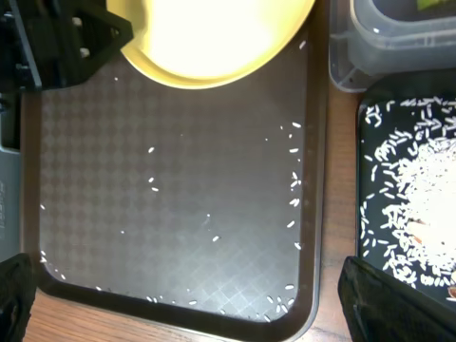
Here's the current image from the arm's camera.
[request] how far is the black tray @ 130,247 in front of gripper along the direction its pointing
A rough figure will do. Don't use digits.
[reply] seventeen centimetres
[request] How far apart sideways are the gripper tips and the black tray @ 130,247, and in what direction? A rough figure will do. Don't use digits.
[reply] left by five centimetres
